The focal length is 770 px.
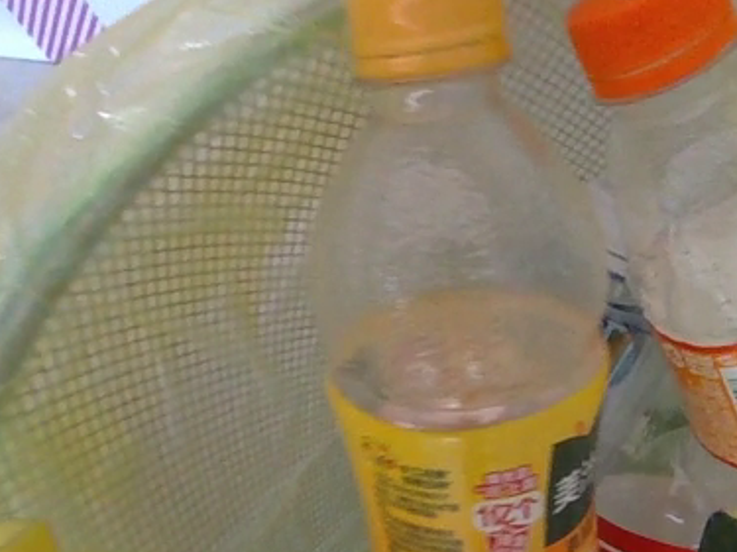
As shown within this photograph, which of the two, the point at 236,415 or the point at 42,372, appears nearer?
the point at 42,372

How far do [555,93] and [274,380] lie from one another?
10.3 cm

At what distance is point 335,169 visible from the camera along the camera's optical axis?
0.18 metres

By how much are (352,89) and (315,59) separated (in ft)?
0.04

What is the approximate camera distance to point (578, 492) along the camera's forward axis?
0.15 metres

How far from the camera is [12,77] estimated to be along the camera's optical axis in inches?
25.33

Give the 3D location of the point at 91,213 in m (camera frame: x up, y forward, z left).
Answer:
(0.012, 0.144, 0.052)

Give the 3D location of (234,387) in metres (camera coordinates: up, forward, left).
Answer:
(-0.028, 0.193, 0.033)

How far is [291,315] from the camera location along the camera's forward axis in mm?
199

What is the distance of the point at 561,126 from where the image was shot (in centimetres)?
20.1

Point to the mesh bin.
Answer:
(138, 360)

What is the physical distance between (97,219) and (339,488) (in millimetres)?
139

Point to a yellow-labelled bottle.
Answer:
(472, 382)

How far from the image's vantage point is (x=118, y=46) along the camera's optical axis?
0.492 feet

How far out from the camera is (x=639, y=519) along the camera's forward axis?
0.24 metres

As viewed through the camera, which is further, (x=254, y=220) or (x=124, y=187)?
(x=254, y=220)

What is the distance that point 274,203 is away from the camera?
175 mm

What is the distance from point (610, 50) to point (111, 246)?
0.340 ft

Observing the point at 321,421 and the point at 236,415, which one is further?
the point at 321,421
